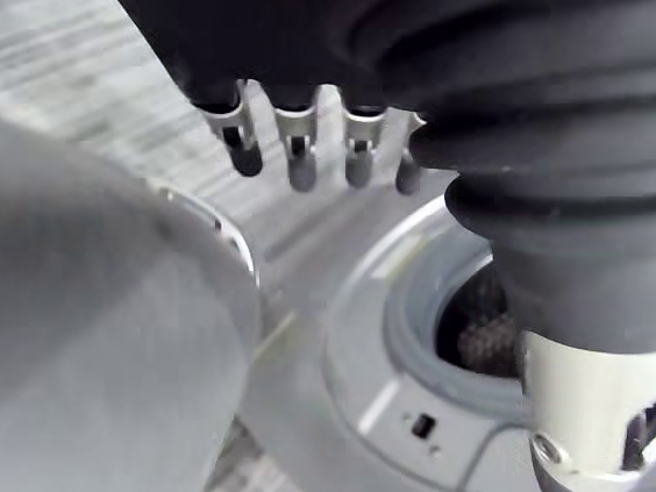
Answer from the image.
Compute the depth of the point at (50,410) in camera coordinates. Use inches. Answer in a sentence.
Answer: The depth is 2.9 inches.
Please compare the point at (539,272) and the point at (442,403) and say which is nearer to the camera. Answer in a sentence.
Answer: The closer one is the point at (539,272).
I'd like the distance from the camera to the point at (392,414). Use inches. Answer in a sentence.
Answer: It's roughly 12.3 inches from the lens.
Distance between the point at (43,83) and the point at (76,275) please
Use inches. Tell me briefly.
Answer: Straight line: 20.9 inches.
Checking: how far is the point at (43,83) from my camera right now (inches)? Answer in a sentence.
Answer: Its depth is about 19.1 inches.
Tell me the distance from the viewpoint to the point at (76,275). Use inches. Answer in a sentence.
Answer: I'd say 4.4 inches.
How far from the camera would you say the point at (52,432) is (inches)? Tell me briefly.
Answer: Approximately 2.8 inches.
